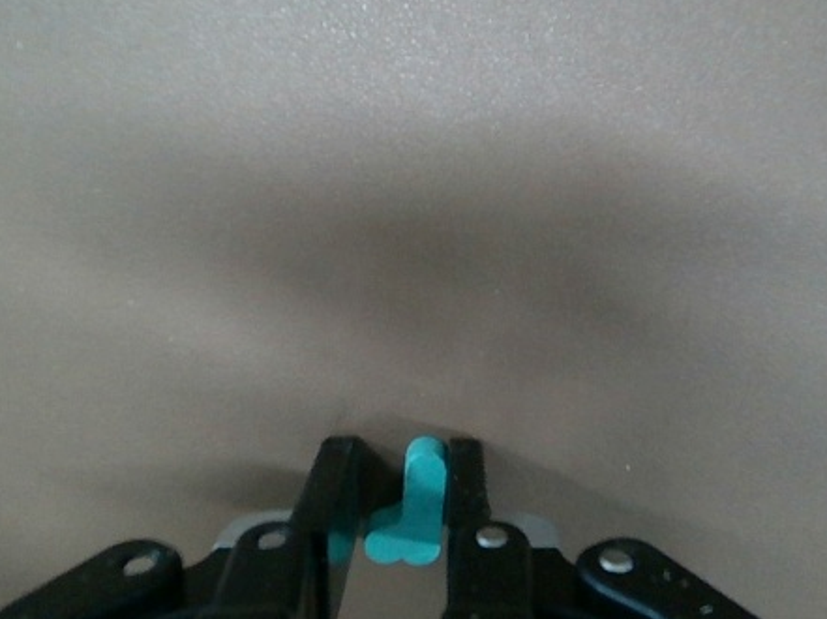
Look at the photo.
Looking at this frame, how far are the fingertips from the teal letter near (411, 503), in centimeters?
Around 1.6 centimeters, I'd say.
